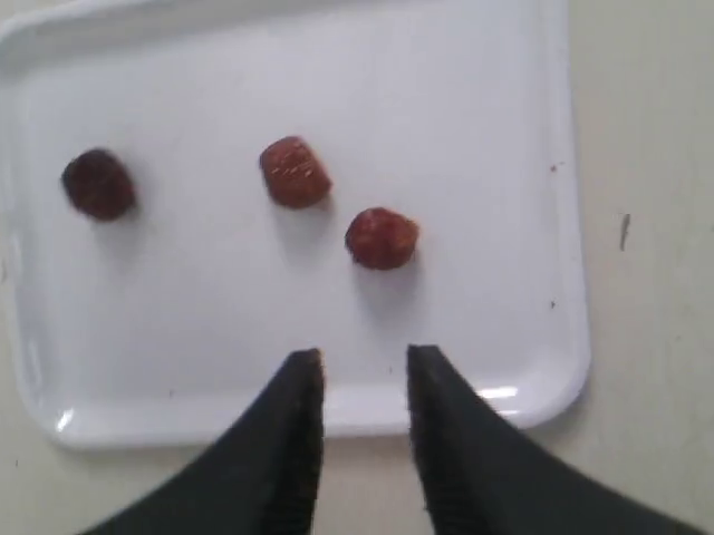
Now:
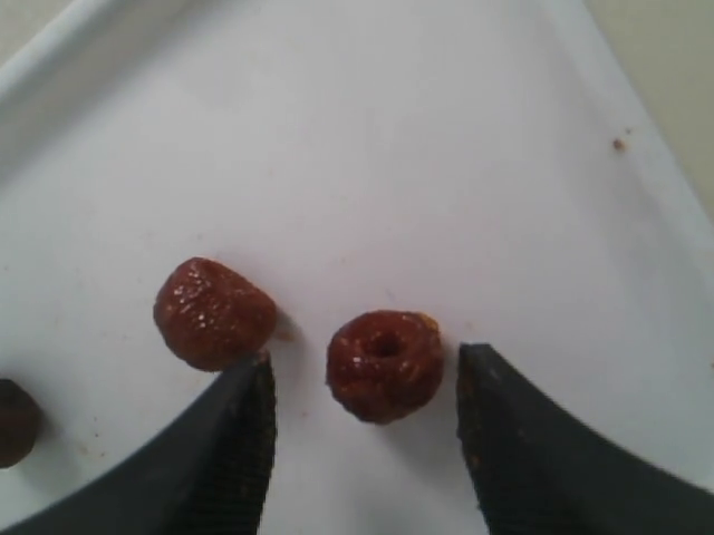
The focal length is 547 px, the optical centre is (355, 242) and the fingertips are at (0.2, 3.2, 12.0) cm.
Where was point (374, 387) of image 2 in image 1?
[374, 250]
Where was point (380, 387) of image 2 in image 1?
[378, 251]
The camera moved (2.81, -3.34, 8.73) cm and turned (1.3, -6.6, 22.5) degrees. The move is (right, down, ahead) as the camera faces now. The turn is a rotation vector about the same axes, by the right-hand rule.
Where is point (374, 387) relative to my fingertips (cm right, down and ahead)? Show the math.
Same point in image 1: (374, 250)
Lens distortion: small
With the camera's turn undone = (374, 250) rotated by (-1.3, 6.6, -22.5) degrees = (440, 242)
Disparity in y = 242 − 387 = -145 px
Pixels from centre = 242 − 242 = 0 px
Depth = (focal length × move down − pixels from centre × move ahead) / disparity = (547 × (-3.34) − 0 × 8.73) / (-145) = (-1826.98 − 0) / (-145) = -1826.98 / (-145) = 12.6 cm
Right of the camera = (x − centre x) × depth / focal length = (374 − 355) × 12.6 / 547 = 0.4 cm
Down from the camera = (y − centre y) × depth / focal length = (387 − 242) × 12.6 / 547 = 3.3 cm
From the fingertips = (right, down, depth) − fingertips = (0.4, 3.3, 12.6) − (0.2, 3.2, 12.0) = (0.2, 0.1, 0.6) cm
If I closed now, would that point be between the fingertips? maybe
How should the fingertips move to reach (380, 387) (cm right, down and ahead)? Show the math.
Same point in image 1: (378, 251)
Lens distortion: small
With the camera's turn undone = (378, 251) rotated by (-1.3, 6.6, -22.5) degrees = (444, 241)
Disparity in y = 241 − 387 = -146 px
Pixels from centre = 241 − 242 = -1 px
Depth = (focal length × move down − pixels from centre × move ahead) / disparity = (547 × (-3.34) − (-1) × 8.73) / (-146) = (-1826.98 − (-8.73)) / (-146) = -1818.25 / (-146) = 12.5 cm
Right of the camera = (x − centre x) × depth / focal length = (380 − 355) × 12.5 / 547 = 0.6 cm
Down from the camera = (y − centre y) × depth / focal length = (387 − 242) × 12.5 / 547 = 3.3 cm
From the fingertips = (right, down, depth) − fingertips = (0.6, 3.3, 12.5) − (0.2, 3.2, 12.0) = (0.4, 0.1, 0.5) cm
If I closed now, would that point be between the fingertips? yes
